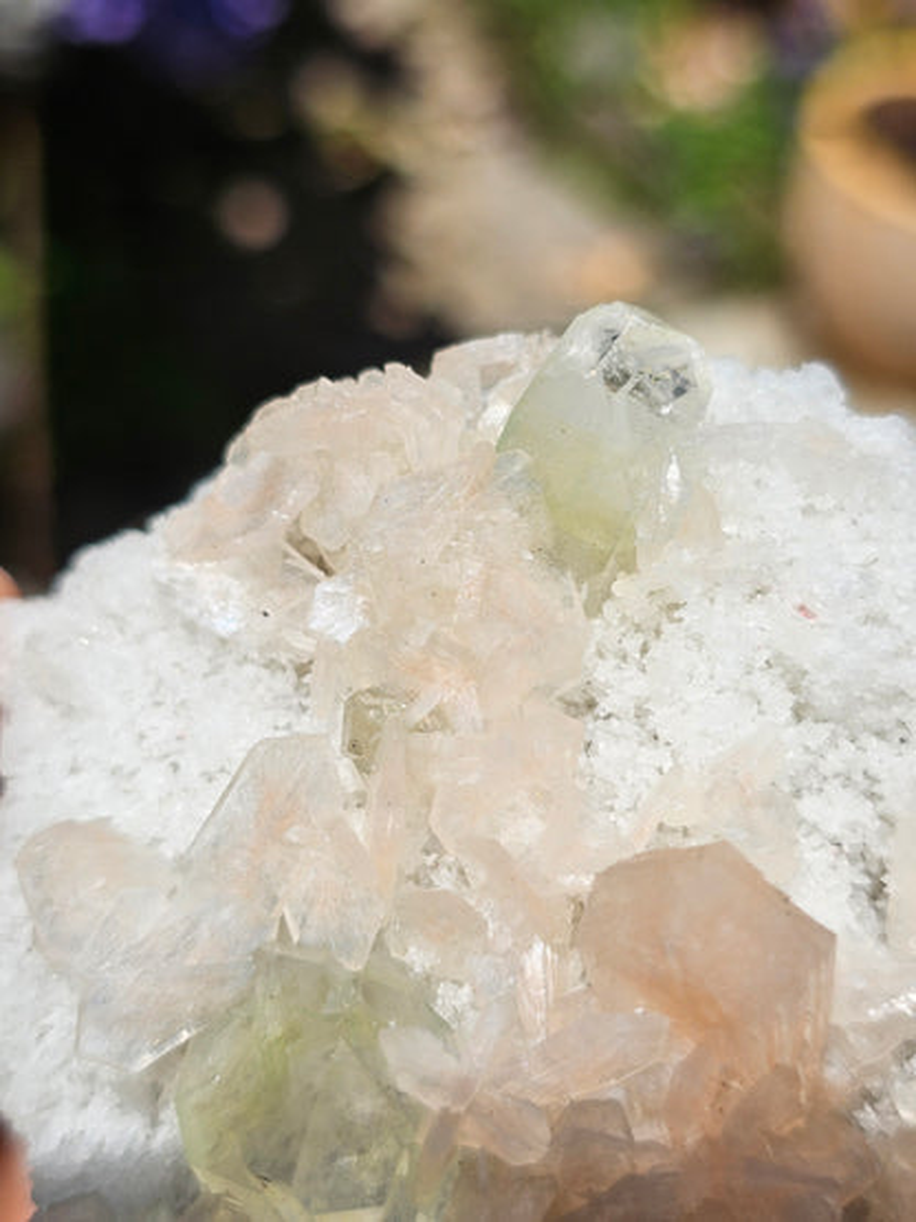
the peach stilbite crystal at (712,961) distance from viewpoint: 16cm
